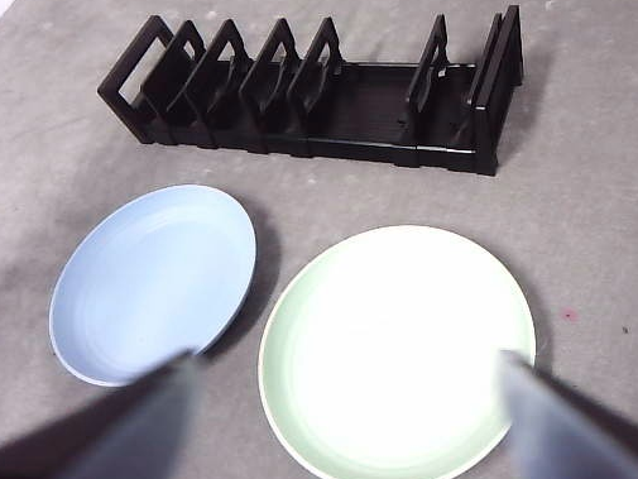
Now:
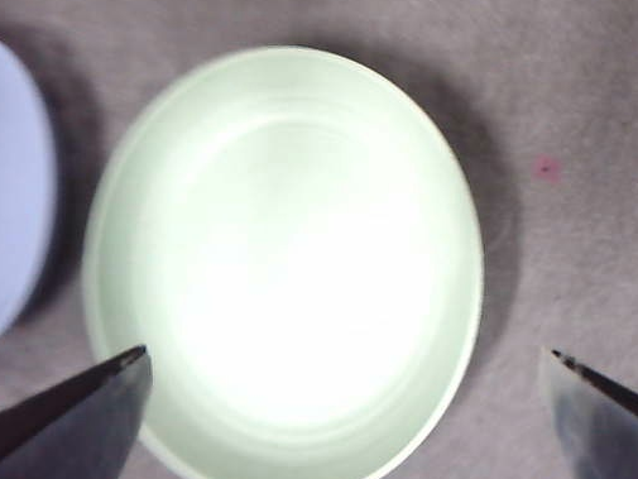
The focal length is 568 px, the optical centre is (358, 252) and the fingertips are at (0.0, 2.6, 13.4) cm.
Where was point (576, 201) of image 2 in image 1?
[586, 334]
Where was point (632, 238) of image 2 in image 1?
[618, 356]
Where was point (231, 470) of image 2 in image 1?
[322, 465]
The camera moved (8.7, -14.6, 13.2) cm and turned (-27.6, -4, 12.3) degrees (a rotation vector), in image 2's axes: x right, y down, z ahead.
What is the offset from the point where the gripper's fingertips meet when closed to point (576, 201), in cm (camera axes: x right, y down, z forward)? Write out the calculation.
In image 1: (586, 334)
Lens distortion: small
Corrected for the turn = (586, 334) rotated by (27.6, 4, -12.3) degrees = (635, -11)
Disparity in y = -11 - 201 = -212 px
Pixels from centre = -11 - 252 = -263 px
Depth = (focal length * move down - pixels from centre * move ahead) / disparity = (568 * (-14.6) - (-263) * 13.2) / (-212) = (-8292.8 - (-3471.6)) / (-212) = -4821.2 / (-212) = 22.7 cm
Right of the camera = (x - centre x) * depth / focal length = (576 - 358) * 22.7 / 568 = 8.7 cm
Down from the camera = (y - centre y) * depth / focal length = (201 - 252) * 22.7 / 568 = -2.0 cm
Offset = (right, down, depth) - fingertips = (8.7, -2.0, 22.7) - (0.0, 2.6, 13.4) = (8.7, -4.6, 9.3) cm
Between the fingers? no
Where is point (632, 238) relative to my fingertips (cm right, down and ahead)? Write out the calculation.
In image 1: (618, 356)
Lens distortion: small
Corrected for the turn = (618, 356) rotated by (27.6, 4, -12.3) degrees = (671, 7)
Disparity in y = 7 - 238 = -231 px
Pixels from centre = 7 - 252 = -245 px
Depth = (focal length * move down - pixels from centre * move ahead) / disparity = (568 * (-14.6) - (-245) * 13.2) / (-231) = (-8292.8 - (-3234)) / (-231) = -5058.8 / (-231) = 21.9 cm
Right of the camera = (x - centre x) * depth / focal length = (632 - 358) * 21.9 / 568 = 10.6 cm
Down from the camera = (y - centre y) * depth / focal length = (238 - 252) * 21.9 / 568 = -0.5 cm
Offset = (right, down, depth) - fingertips = (10.6, -0.5, 21.9) - (0.0, 2.6, 13.4) = (10.6, -3.1, 8.5) cm
Between the fingers? no
